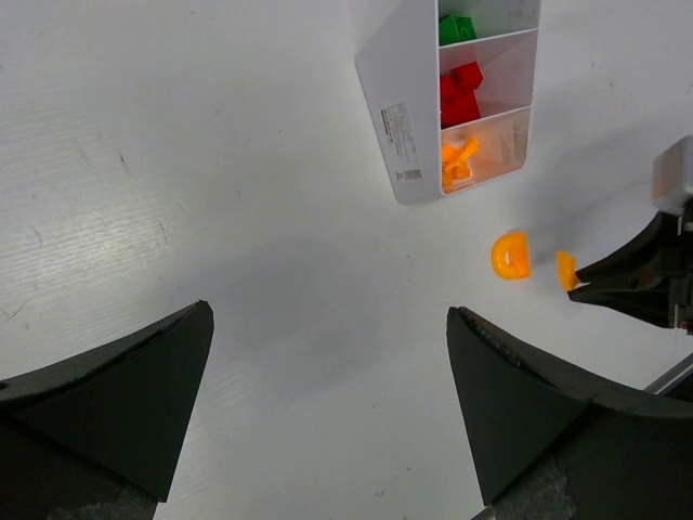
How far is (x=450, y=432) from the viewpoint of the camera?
0.422m

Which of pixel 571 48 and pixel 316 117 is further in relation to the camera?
pixel 571 48

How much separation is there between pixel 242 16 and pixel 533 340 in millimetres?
423

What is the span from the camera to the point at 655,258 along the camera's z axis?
0.295 meters

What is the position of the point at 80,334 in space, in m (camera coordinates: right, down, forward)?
(-0.190, 0.051, 0.302)

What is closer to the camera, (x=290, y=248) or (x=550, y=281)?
(x=290, y=248)

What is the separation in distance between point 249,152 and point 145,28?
11.6 centimetres

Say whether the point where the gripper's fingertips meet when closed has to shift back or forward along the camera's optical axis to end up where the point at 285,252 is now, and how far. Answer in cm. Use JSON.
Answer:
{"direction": "forward", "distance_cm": 20.8}

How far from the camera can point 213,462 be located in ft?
1.108

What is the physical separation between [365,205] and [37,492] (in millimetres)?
334

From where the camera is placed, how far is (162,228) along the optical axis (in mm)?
322

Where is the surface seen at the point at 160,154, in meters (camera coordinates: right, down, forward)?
(-0.140, -0.082, 0.320)

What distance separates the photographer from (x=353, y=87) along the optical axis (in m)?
0.377

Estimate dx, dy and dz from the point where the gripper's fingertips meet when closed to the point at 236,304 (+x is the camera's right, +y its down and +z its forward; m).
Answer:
(-0.082, 0.016, 0.193)

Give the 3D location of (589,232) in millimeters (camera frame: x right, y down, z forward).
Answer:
(285, -35, 490)

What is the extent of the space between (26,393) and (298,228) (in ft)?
0.971

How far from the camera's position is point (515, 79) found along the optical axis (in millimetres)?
341

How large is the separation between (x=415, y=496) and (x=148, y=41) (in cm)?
45.8

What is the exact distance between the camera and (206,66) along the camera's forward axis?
1.086ft

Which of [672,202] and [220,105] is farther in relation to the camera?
[220,105]

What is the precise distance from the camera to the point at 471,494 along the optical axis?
1.420ft

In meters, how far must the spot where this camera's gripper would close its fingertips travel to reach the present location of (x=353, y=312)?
0.233

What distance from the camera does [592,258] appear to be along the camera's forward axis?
0.493 m

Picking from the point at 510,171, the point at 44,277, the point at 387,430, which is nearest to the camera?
the point at 44,277

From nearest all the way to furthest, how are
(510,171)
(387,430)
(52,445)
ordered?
(52,445)
(510,171)
(387,430)

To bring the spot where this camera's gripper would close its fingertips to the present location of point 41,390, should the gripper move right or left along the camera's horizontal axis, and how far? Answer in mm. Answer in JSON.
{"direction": "left", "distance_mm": 47}

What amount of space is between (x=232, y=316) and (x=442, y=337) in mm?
203
